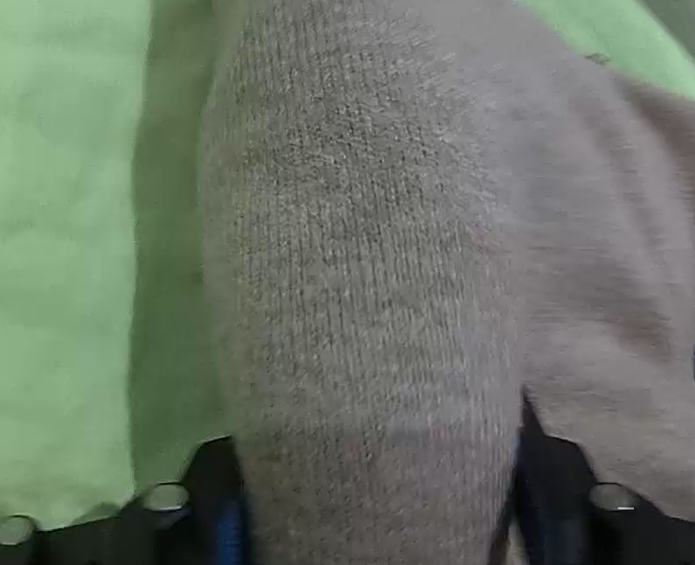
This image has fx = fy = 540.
Please tell me the depth of the surface at (236,58) as seen from the camera.
(a) 4.6 centimetres (b) 9.7 centimetres
b
Is it the surface at (149,211) or the surface at (314,328) that's closer to the camera?
(a) the surface at (149,211) (b) the surface at (314,328)
b
the surface at (203,545) or the surface at (670,73) nearer to camera
(a) the surface at (203,545) (b) the surface at (670,73)
a
What depth would a depth sensor at the camera report for the surface at (232,77)?
(a) 5.6 centimetres (b) 9.6 centimetres (c) 1.9 centimetres (d) 3.3 centimetres
b
Quick one: depth of the surface at (329,551)?
(a) 15.3 centimetres (b) 7.8 centimetres
b
